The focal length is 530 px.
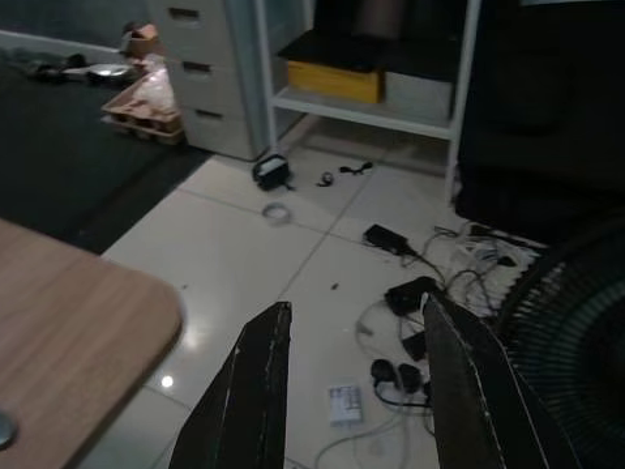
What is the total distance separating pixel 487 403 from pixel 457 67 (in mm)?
1289

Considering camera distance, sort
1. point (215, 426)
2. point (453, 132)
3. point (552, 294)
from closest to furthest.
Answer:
point (215, 426)
point (552, 294)
point (453, 132)

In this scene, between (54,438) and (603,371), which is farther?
(603,371)

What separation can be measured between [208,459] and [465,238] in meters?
1.264

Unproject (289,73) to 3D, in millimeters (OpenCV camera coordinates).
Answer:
(-62, -425, 1416)

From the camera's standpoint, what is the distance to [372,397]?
102.3 centimetres

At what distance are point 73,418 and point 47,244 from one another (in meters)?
0.162

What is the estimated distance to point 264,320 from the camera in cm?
11.4

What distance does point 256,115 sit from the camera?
149.8cm

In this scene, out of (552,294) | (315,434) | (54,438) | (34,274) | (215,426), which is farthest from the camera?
(315,434)

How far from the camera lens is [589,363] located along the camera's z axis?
1.950 feet

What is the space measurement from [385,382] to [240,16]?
3.012ft

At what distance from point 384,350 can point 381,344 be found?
0.65 inches

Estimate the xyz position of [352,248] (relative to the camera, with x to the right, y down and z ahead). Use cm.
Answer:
(9.8, 3.4, 129.2)

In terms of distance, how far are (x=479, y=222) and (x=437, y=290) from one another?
9.25 inches

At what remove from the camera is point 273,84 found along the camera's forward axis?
1.417m

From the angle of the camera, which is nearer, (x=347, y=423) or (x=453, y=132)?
(x=347, y=423)

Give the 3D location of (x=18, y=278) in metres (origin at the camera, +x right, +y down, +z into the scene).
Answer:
(-0.207, 0.031, 0.374)

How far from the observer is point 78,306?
1.125ft

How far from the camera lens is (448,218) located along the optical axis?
4.376ft

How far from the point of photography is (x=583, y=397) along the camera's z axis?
60.5cm

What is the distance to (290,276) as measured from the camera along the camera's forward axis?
124.1 centimetres

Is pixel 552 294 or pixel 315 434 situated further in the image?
pixel 315 434
